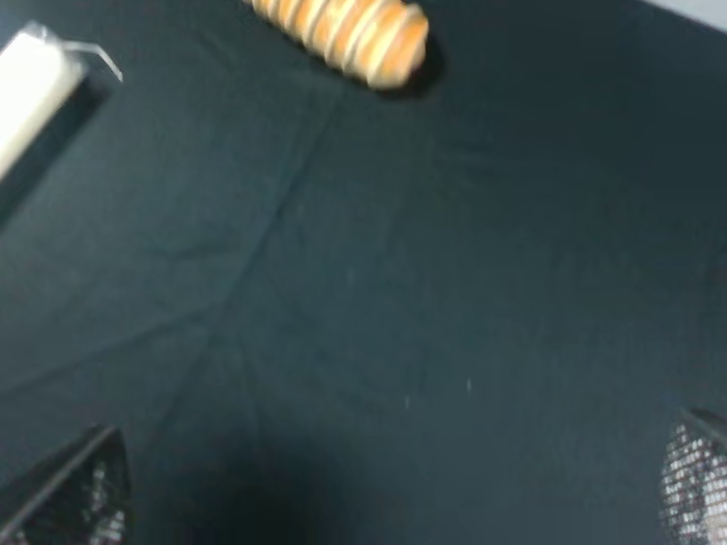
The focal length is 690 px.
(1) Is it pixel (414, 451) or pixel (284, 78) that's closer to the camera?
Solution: Pixel (414, 451)
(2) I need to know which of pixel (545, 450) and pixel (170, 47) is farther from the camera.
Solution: Pixel (170, 47)
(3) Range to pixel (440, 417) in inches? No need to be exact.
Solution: 18 inches
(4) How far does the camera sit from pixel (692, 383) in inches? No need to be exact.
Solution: 18 inches
